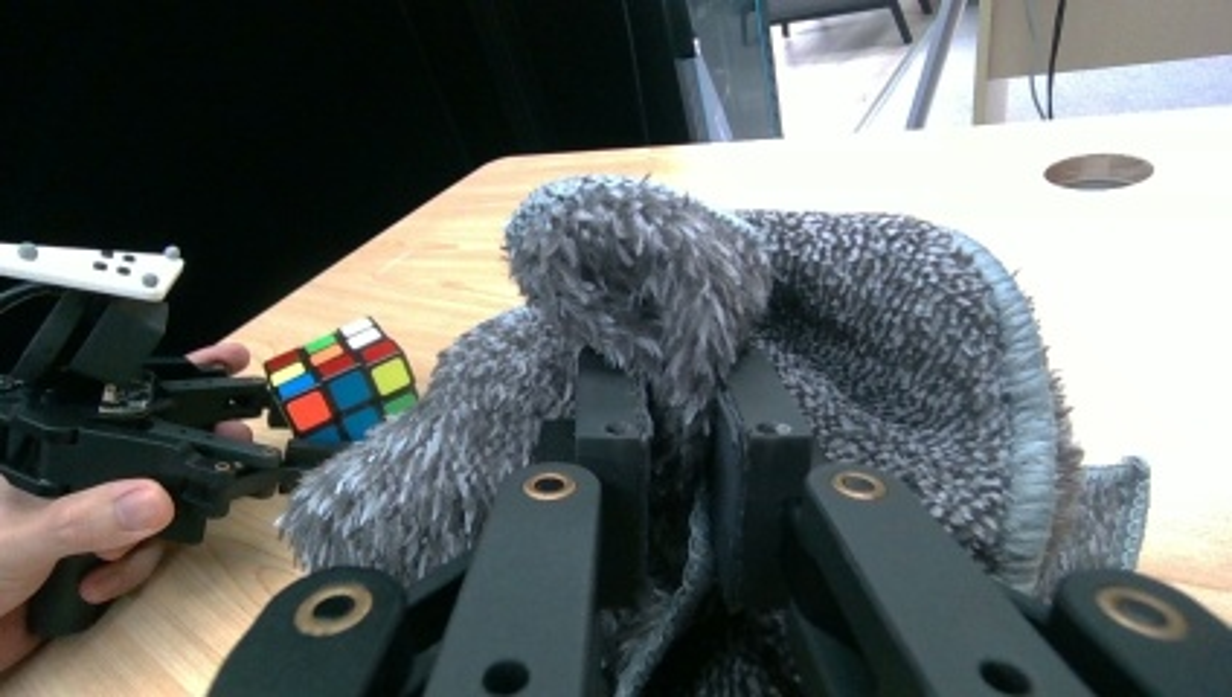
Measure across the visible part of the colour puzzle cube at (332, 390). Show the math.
Physical size ≈ 5.4 cm
Edges: (285, 414), (402, 355)
Size in pixels = √((402 - 285)² + (414 - 355)²) = 131 px
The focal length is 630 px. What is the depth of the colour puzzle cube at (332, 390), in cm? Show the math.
Distance = focal length × physical size / size in pixels = 630 × 5.4 / 131 = 26.0 cm
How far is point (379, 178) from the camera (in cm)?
126.4
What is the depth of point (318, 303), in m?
0.51
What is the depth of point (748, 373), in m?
0.09
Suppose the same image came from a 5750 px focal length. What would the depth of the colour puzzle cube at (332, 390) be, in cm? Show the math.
Distance = focal length × physical size / size in pixels = 5750 × 5.4 / 131 = 237.0 cm
